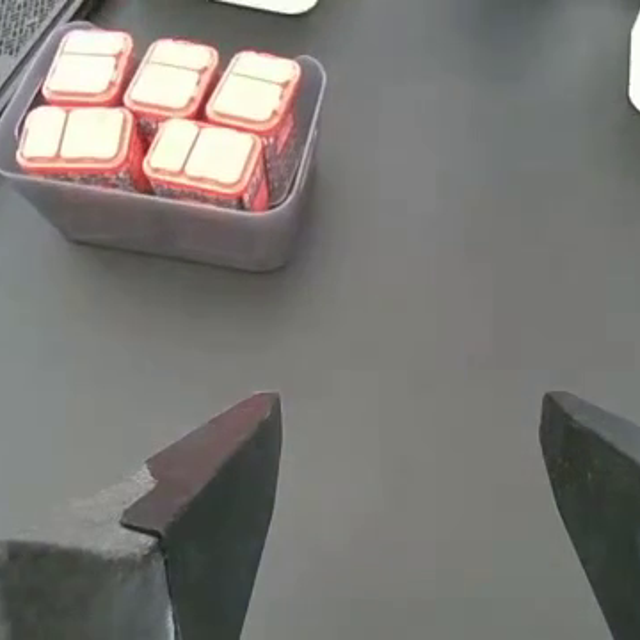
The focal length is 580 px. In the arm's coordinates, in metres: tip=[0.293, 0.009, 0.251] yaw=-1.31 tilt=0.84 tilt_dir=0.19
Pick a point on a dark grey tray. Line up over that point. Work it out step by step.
Dark grey tray: at (146, 226)
Spot straight below the gripper: (342, 565)
Gap right in the image ≈ -0.132 m
Gap up in the image ≈ 0.199 m
Image right, in the arm's axes = (cos(yaw), sin(yaw)) = (cos(-1.31), sin(-1.31)) = (0.258, -0.966)
Image up, in the arm's axes = (-sin(yaw), cos(yaw)) = (0.966, 0.258)
Move = gap right · image right + gap up · image up = -0.132 · (0.258, -0.966) + 0.199 · (0.966, 0.258) = (0.158, 0.179) m
Goal = tip + move = (0.293, 0.009) + (0.158, 0.179) = (0.451, 0.188) m
Distance to move = √(0.158² + 0.179²) = 0.239 m
Already lined up (within 0.02 m)? 0.239 ≥ 0.02, so no
